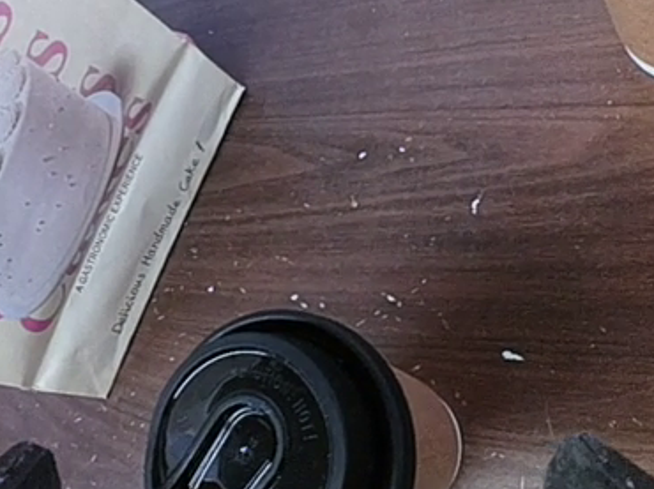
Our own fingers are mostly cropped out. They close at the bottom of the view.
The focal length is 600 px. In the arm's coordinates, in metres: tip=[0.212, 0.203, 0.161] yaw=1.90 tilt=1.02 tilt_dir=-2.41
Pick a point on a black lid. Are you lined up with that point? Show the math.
Black lid: pixel (280, 466)
Where the gripper would land if it went straight down: (514, 453)
Offset right in the picture ~ -0.035 m
Offset up in the picture ~ 0.002 m
Picture right, in the arm's axes = (cos(yaw), sin(yaw)) = (cos(1.90), sin(1.90)) = (-0.323, 0.946)
Picture up, in the arm's axes = (-sin(yaw), cos(yaw)) = (-0.946, -0.323)
Move = offset right * picture right + offset up * picture up = -0.035 * (-0.323, 0.946) + 0.002 * (-0.946, -0.323) = (0.009, -0.034) m
Target = tip + move = (0.212, 0.203) + (0.009, -0.034) = (0.221, 0.169) m
Distance to move = sqrt(0.009**2 + (-0.034)**2) = 0.035 m
Lined up (within 0.02 m)? 0.035 >= 0.02, so no
